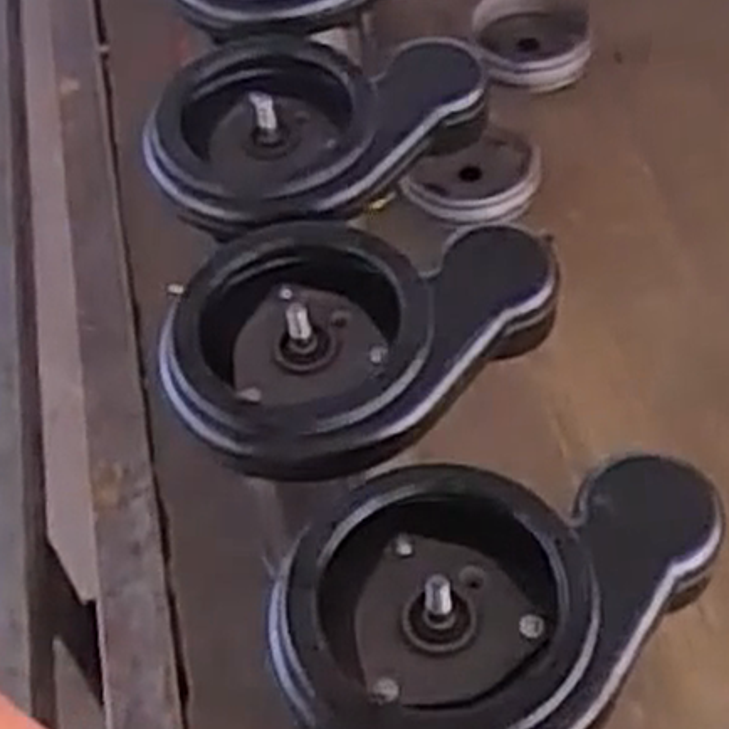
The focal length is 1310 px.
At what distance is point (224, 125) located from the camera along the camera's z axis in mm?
657

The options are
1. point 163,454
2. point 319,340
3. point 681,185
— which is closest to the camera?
point 319,340

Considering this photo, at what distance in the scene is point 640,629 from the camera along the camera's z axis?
46.2cm

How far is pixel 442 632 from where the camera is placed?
47.8 centimetres

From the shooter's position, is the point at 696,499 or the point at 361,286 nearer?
the point at 696,499

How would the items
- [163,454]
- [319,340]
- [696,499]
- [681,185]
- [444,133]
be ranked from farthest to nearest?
1. [681,185]
2. [163,454]
3. [444,133]
4. [319,340]
5. [696,499]

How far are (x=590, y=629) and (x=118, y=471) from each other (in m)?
0.364

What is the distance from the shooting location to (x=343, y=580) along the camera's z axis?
0.488 meters

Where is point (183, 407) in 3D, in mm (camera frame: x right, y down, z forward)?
(-73, 17, 532)

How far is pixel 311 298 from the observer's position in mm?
576

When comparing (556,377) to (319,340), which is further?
(556,377)

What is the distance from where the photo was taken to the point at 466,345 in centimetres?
53.5

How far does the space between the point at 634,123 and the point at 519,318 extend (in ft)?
1.207

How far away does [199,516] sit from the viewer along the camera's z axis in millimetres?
710

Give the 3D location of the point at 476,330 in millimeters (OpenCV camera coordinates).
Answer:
(46, -14, 538)

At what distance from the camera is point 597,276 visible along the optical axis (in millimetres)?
811

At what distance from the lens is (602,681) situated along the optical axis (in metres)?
0.449

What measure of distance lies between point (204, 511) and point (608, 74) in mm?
429

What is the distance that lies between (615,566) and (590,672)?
0.045m

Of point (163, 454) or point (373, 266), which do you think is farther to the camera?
point (163, 454)

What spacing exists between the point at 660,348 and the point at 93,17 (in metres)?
0.514

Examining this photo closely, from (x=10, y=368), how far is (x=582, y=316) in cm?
33.8

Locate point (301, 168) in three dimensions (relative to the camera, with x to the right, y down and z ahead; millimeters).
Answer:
(-30, -94, 625)
